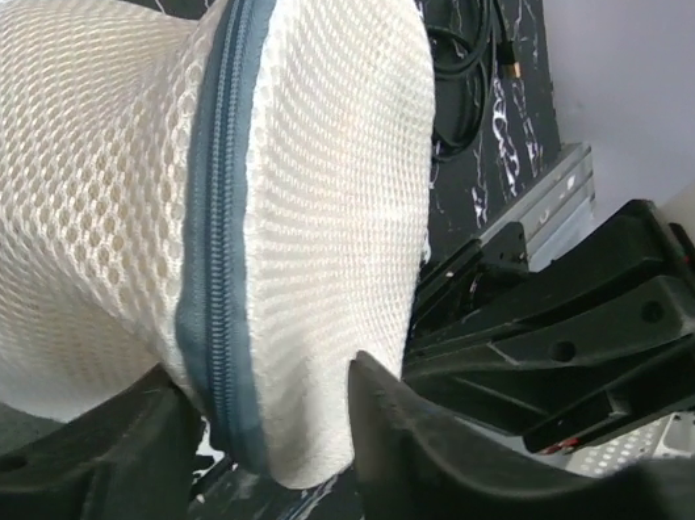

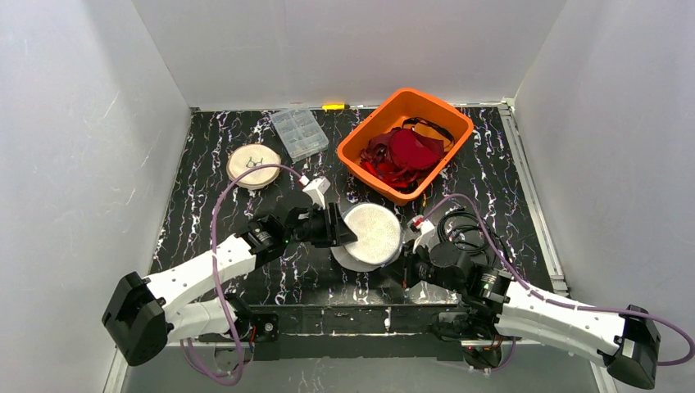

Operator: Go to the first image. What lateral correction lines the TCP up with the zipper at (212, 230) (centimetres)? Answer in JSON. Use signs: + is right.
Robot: {"right_cm": -1.0}
